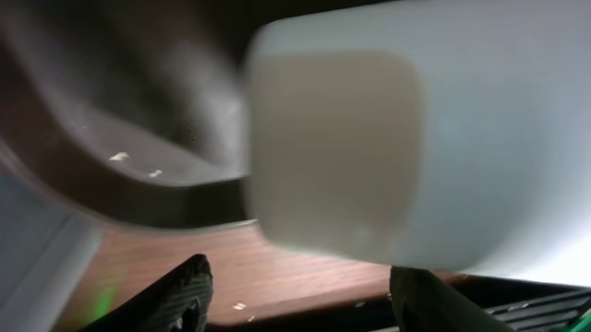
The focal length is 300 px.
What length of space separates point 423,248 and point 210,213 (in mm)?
82

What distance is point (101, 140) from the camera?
104mm

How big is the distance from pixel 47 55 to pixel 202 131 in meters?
0.048

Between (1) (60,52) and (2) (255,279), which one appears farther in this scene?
(2) (255,279)

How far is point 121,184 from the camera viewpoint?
114 mm

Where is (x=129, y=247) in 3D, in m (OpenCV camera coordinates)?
(-0.082, 0.040, 0.145)

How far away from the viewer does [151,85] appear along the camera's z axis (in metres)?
0.095

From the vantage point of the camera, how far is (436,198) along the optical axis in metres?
0.065

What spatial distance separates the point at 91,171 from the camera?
0.108m

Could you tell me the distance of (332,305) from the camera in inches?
7.98

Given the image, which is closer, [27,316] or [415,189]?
[415,189]

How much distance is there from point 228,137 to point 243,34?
3.7cm

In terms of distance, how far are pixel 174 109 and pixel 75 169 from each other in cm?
4.2

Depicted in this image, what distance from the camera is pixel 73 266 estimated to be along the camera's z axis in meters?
0.117

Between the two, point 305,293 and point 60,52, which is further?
point 305,293

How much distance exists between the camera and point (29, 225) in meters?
0.099

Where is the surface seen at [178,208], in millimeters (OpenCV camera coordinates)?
(-48, 17, 120)
